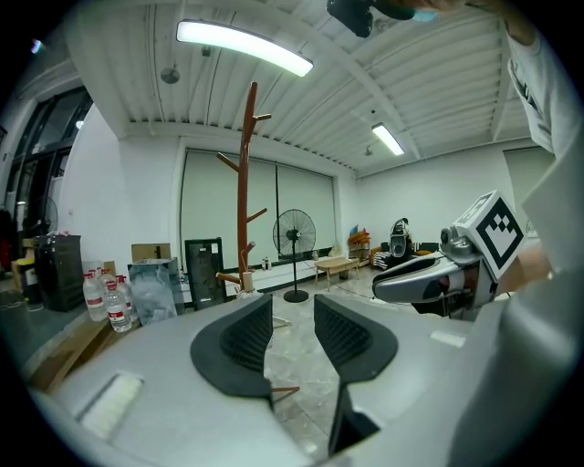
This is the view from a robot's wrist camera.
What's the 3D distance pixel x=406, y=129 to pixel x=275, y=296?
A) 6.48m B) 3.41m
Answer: B)
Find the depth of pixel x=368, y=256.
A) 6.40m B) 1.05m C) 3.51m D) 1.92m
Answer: C)
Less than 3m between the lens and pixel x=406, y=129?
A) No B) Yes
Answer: B)
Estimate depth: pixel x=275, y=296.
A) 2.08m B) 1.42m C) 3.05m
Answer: A)
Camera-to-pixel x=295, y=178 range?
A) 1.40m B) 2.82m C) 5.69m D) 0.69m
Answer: B)
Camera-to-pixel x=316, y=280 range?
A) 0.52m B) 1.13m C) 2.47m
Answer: C)
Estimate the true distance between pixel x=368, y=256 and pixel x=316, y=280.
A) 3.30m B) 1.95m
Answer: B)
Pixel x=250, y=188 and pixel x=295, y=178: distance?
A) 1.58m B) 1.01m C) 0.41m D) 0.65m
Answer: B)
